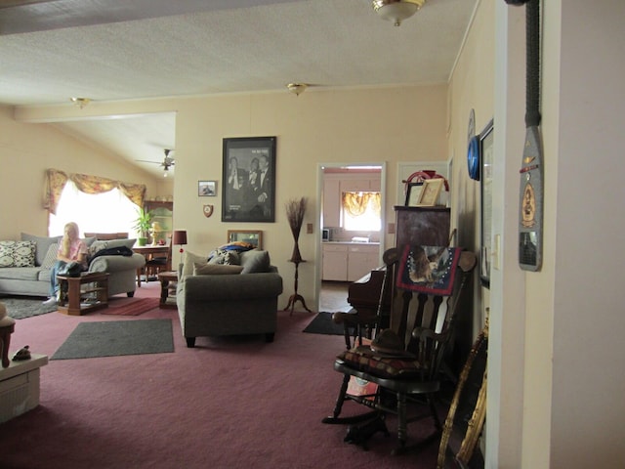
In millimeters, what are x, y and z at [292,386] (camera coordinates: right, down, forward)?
(-146, 1104, 3020)

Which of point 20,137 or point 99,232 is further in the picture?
point 99,232

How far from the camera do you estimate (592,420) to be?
1141 millimetres

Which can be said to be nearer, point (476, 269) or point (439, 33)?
point (476, 269)

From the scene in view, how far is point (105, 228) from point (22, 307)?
3657 mm

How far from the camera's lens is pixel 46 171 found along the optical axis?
24.2ft

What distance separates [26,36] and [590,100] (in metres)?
4.93

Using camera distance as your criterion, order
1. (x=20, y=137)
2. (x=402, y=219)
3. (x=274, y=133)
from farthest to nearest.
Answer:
(x=20, y=137), (x=274, y=133), (x=402, y=219)

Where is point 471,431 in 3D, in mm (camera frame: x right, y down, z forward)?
(700, 867, 1831)

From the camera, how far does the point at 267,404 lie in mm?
2713

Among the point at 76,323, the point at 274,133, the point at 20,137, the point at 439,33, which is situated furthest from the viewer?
the point at 20,137

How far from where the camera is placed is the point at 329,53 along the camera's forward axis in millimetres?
4336

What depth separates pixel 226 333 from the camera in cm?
398

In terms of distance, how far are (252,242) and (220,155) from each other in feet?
4.41

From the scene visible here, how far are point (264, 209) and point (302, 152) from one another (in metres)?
0.94

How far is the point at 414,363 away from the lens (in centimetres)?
220

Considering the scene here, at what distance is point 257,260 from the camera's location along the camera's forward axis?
4.32m

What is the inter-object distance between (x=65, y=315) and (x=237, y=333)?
104 inches

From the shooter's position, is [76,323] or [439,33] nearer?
[439,33]

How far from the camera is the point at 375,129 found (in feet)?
17.8

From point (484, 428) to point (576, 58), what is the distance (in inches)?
66.1

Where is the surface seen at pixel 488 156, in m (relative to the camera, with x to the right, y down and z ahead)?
(1.03, -0.45, 2.42)

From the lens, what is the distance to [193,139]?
6059 millimetres
